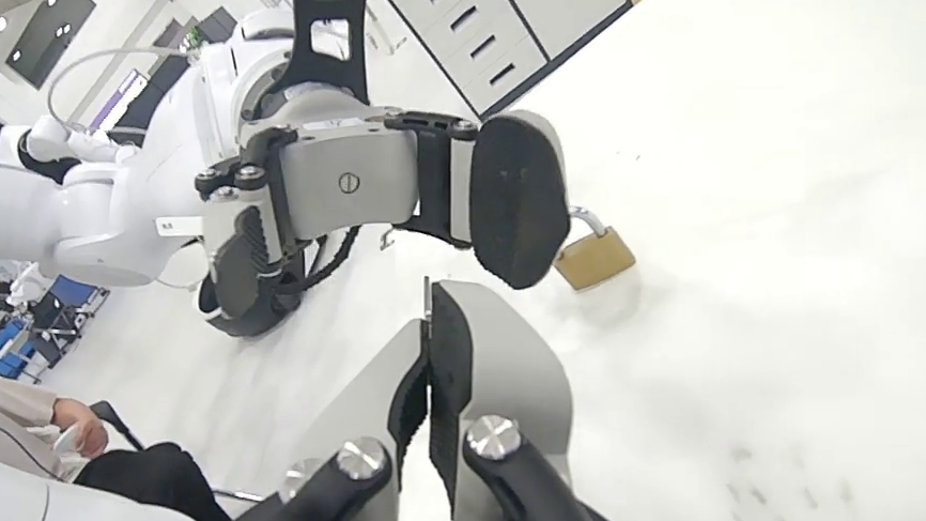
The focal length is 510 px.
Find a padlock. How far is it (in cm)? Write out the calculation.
Position in the image: (596, 258)
Endpoints: (557, 270), (612, 228)
Apparent span = √((612 - 557)² + (270 - 228)²) = 69 px
True span ≈ 4.3 cm
Distance from the camera = focal length · true span / apparent span = 510 · 4.3 / 69 = 31.8 cm
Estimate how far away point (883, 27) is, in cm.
29.0
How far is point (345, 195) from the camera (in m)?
0.205
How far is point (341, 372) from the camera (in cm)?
185.1
